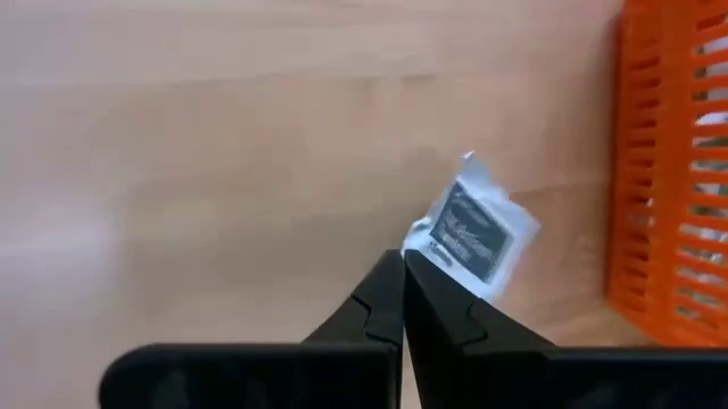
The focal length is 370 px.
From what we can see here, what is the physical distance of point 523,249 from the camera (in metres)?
0.14

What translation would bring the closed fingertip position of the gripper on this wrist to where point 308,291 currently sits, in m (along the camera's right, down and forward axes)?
(-0.030, 0.009, 0.015)

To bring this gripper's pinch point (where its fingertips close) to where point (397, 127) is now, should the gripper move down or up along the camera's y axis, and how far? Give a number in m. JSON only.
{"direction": "up", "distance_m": 0.046}

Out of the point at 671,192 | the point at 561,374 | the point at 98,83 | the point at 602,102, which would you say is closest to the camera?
the point at 561,374

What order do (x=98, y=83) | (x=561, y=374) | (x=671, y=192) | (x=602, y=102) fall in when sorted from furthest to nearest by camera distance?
(x=602, y=102) → (x=671, y=192) → (x=98, y=83) → (x=561, y=374)

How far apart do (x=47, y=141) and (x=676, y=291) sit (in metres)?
0.20

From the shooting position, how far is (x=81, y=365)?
110 millimetres

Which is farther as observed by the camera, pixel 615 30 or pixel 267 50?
pixel 615 30

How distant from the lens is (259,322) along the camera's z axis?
0.401 feet

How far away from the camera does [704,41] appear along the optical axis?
10.9 centimetres

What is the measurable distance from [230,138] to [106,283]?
0.06 m

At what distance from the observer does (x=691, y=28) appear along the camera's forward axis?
11.2cm

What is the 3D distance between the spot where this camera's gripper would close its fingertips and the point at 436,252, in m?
0.02

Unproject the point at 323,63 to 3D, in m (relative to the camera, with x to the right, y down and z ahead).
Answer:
(-0.014, -0.045, 0.115)

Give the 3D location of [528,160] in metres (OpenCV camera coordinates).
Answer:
(0.061, -0.018, 0.140)

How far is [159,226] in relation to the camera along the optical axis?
0.363 ft

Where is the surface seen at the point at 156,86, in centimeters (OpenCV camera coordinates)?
(-6.0, -3.5, 10.5)

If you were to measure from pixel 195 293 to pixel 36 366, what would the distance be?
0.05 m

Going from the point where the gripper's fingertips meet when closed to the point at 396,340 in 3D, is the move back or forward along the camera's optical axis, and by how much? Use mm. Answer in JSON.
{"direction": "back", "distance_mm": 50}

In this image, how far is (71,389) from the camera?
0.363 feet

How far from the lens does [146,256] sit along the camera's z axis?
11.1 centimetres

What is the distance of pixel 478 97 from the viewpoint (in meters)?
0.13

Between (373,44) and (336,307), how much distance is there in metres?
0.09

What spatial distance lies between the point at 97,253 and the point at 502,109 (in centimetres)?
14.0

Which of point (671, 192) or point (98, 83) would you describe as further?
point (671, 192)

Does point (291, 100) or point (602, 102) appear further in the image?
point (602, 102)

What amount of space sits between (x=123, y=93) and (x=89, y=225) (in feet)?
0.13
